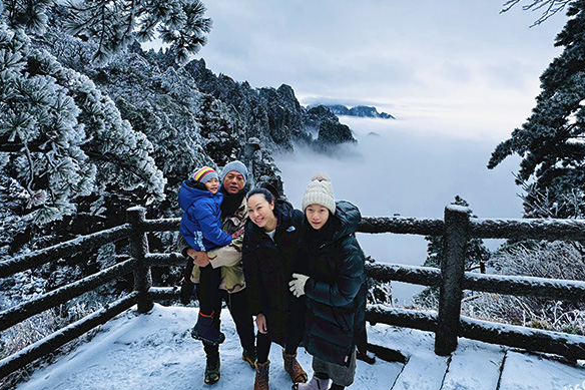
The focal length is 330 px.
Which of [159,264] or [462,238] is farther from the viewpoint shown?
[159,264]

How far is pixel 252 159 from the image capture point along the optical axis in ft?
79.3

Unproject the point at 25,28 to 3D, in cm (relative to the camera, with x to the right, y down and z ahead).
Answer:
(-221, -138, 265)

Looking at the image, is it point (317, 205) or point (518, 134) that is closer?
point (317, 205)

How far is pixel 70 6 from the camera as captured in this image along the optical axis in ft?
8.51

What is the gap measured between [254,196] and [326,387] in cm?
159

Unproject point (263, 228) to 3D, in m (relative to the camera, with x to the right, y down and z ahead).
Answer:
(-0.21, 0.24, 2.48)

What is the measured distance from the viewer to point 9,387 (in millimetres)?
3078

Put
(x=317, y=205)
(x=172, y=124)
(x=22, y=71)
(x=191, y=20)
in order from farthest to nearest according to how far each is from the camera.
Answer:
(x=172, y=124) → (x=22, y=71) → (x=191, y=20) → (x=317, y=205)

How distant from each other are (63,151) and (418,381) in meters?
3.55

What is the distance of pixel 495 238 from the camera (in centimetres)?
291

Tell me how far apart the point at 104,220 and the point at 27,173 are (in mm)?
10084

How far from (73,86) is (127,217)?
5.09 feet

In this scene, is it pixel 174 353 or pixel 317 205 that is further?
pixel 174 353

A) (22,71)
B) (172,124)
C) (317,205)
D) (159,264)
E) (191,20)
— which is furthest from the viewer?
(172,124)

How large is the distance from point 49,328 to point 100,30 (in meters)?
5.75

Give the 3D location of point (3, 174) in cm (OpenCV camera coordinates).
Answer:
(-765, -55, 871)

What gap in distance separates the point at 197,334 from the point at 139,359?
0.92 m

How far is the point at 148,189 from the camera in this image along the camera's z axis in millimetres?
4015

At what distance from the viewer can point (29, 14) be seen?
2568 millimetres

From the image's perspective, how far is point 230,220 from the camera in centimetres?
286

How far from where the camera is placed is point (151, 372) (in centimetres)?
318

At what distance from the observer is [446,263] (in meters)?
3.07
